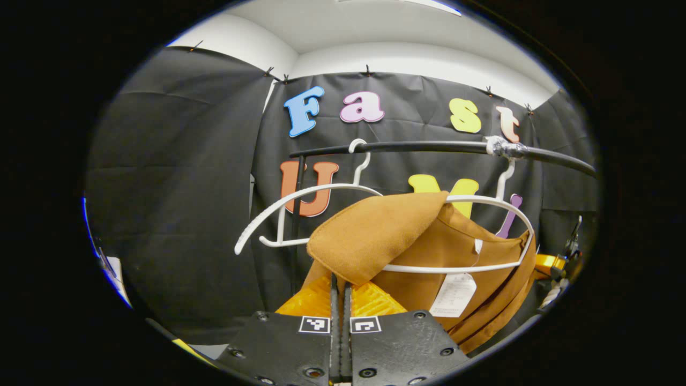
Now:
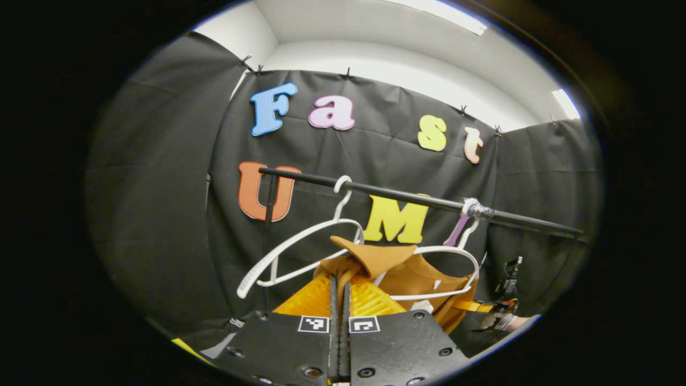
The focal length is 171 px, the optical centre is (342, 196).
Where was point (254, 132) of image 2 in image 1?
[291, 134]
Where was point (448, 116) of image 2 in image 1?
[476, 97]
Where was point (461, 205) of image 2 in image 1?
[484, 143]
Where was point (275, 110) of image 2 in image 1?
[307, 112]
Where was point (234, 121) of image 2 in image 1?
[271, 126]
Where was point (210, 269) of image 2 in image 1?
[250, 266]
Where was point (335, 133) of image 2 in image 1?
[367, 126]
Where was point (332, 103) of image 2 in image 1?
[359, 98]
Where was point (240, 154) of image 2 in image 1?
[281, 155]
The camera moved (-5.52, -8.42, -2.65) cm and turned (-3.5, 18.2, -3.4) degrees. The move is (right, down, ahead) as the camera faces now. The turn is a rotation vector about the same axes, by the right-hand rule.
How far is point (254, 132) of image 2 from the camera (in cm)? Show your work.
In image 1: (291, 134)
Lens distortion: too large to triangulate
Depth ≈ 69.0 cm
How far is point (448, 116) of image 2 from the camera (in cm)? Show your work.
In image 1: (476, 97)
Lens distortion: too large to triangulate
Depth ≈ 73.8 cm
